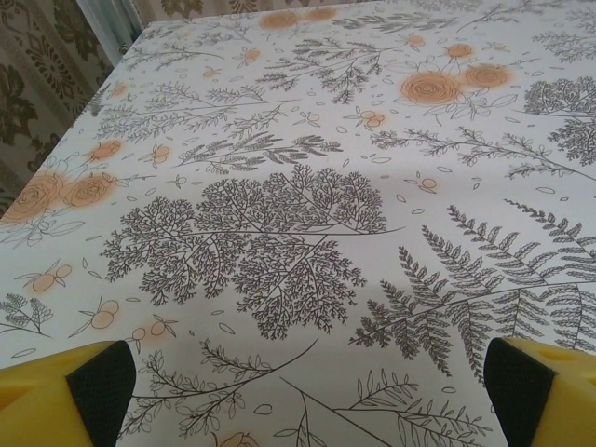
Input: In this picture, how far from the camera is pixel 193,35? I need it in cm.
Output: 35.7 centimeters.
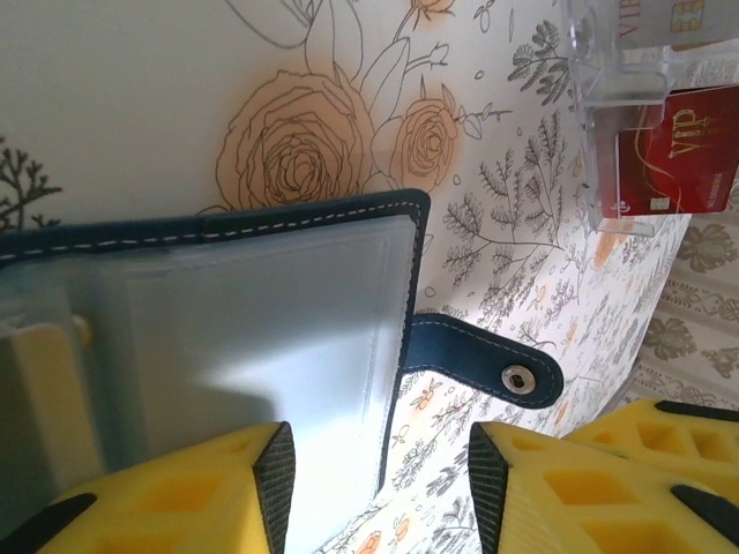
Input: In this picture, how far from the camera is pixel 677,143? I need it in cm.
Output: 19.4 centimeters.
